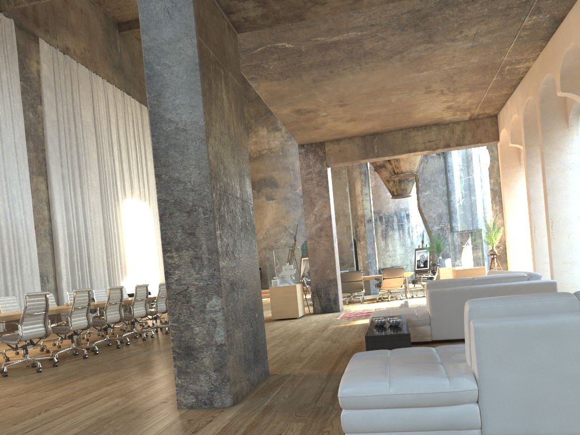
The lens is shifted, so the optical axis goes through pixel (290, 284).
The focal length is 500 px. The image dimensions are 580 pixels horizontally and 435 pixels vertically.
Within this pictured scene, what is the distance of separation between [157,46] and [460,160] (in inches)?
2222

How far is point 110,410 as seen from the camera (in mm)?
3945

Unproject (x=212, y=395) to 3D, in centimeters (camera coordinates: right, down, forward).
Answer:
(-58, 83, 373)

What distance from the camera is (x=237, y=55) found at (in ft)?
15.4

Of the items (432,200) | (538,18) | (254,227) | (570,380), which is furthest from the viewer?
(432,200)

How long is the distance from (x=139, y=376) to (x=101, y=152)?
1429 centimetres

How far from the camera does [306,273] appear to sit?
16.8 meters

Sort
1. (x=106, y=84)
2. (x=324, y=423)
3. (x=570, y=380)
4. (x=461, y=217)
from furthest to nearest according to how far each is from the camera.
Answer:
(x=461, y=217) > (x=106, y=84) > (x=324, y=423) > (x=570, y=380)

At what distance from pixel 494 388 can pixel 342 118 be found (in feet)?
26.6

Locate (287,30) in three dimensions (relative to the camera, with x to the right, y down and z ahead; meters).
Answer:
(-0.03, -3.04, 5.95)

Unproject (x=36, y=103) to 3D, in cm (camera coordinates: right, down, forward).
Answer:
(-748, -535, 1469)

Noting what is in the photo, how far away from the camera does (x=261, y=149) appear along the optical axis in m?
25.2

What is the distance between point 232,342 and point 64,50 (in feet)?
53.7

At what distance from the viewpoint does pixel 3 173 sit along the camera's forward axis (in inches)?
509

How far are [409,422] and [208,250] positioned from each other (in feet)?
6.38

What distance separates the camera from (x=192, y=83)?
3669 millimetres

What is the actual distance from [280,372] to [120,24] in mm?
19825

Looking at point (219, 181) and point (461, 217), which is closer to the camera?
point (219, 181)

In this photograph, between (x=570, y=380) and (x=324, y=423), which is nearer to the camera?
(x=570, y=380)

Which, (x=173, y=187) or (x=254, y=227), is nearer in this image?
(x=173, y=187)

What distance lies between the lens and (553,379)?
2.36 metres

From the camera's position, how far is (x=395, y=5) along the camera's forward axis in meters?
5.61

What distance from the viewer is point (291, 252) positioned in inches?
2140
